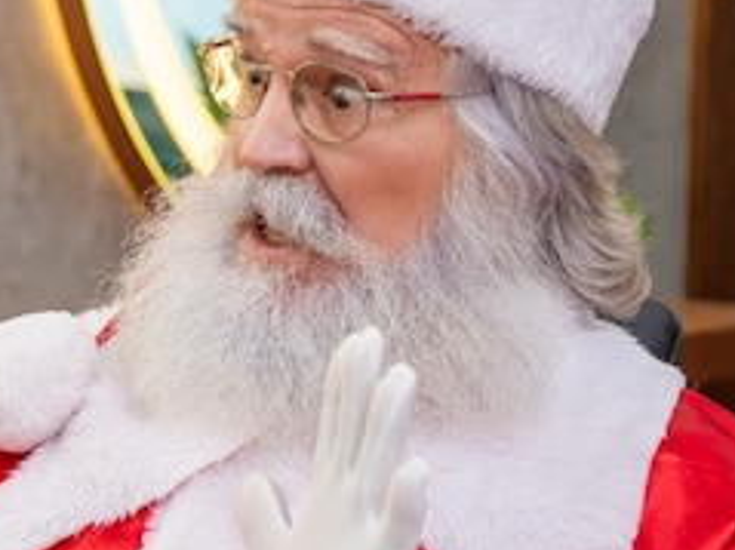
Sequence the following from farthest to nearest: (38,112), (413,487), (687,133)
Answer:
(687,133), (38,112), (413,487)

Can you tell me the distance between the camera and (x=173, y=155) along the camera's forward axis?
2.90 meters

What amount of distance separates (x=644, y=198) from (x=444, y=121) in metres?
1.86

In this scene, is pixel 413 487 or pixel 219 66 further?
pixel 219 66

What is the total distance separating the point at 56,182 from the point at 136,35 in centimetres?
18

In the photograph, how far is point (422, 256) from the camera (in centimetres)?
189

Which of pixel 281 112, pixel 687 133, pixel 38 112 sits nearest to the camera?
pixel 281 112

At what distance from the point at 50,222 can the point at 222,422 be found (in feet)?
3.40

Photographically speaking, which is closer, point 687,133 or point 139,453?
point 139,453

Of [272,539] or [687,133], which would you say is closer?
[272,539]

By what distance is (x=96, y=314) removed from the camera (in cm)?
206

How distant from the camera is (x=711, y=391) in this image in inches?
147

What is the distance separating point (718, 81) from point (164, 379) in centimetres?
202

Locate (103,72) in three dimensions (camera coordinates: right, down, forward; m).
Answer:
(-0.27, -0.21, 2.81)

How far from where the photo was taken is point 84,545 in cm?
184

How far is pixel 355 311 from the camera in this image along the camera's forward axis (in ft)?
6.12

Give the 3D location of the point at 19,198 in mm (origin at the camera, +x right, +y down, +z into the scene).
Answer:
(-361, -81, 2812)

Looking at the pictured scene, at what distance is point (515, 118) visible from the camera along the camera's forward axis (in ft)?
6.28

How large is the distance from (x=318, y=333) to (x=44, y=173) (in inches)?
40.9

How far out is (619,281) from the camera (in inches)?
78.3

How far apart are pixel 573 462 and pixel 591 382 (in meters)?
0.08

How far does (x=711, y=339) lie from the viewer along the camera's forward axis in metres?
3.25

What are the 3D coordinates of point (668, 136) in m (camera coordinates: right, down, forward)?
(0.41, -0.19, 3.76)
